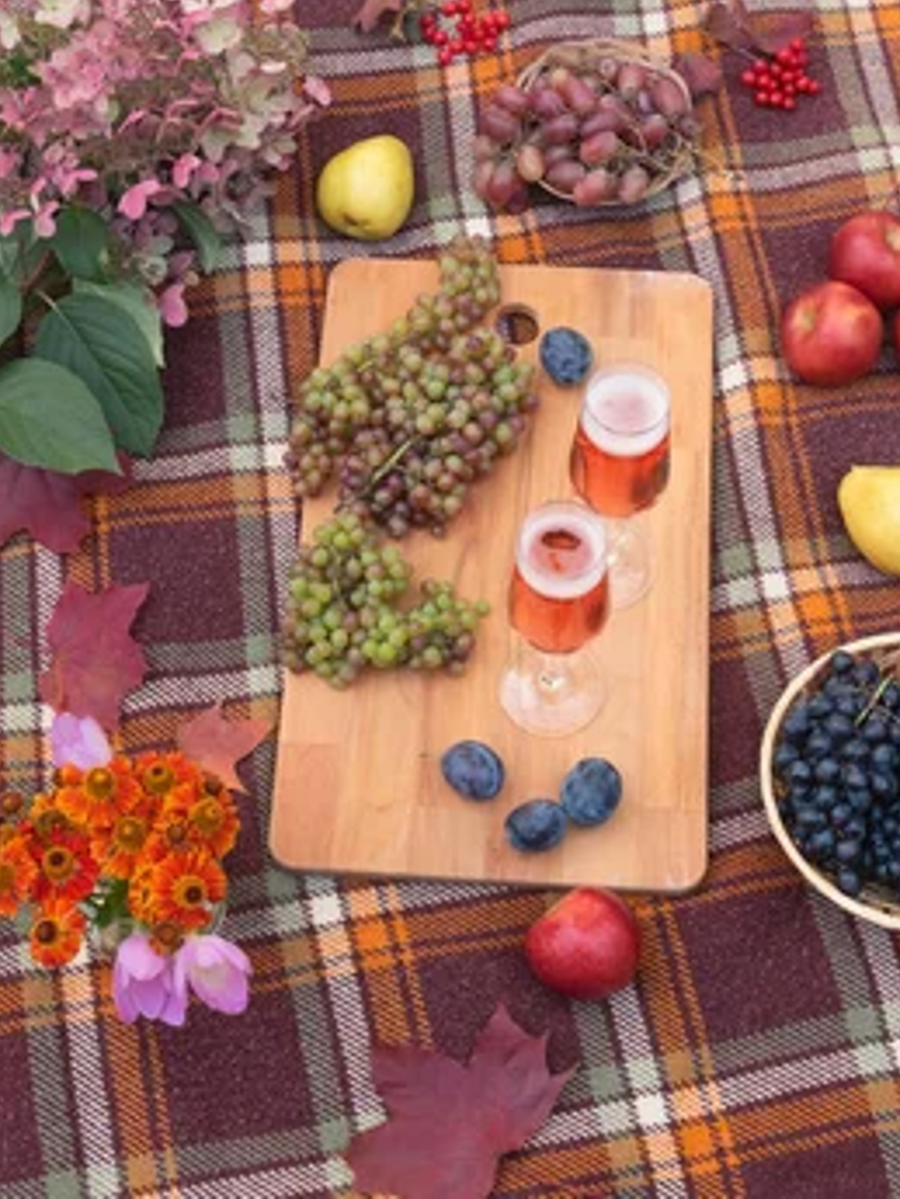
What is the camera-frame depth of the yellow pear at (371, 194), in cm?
191.1
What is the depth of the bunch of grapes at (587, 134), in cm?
195.0
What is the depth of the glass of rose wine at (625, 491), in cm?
173.8
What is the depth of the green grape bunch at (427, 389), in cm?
174.7
